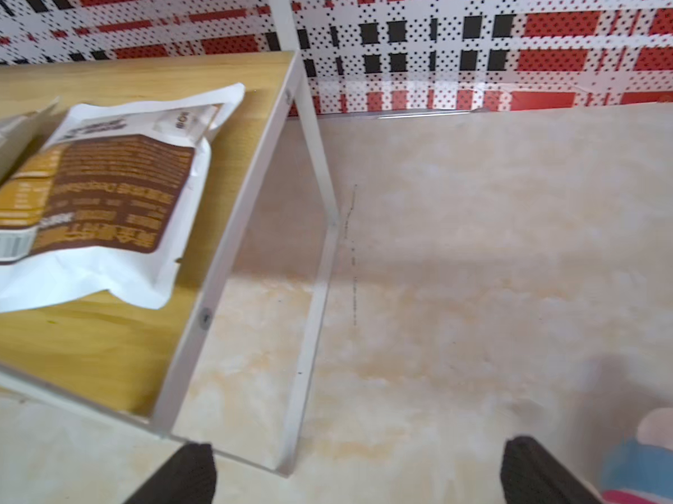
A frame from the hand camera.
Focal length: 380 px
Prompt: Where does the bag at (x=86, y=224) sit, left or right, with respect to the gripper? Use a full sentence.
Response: Relative to the gripper, the bag at (x=86, y=224) is on the left.

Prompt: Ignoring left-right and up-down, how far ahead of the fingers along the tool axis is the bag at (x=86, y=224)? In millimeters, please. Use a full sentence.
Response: Projected onto the approach axis, the distance from the fingertips to the bag at (x=86, y=224) comes to 63 millimeters.

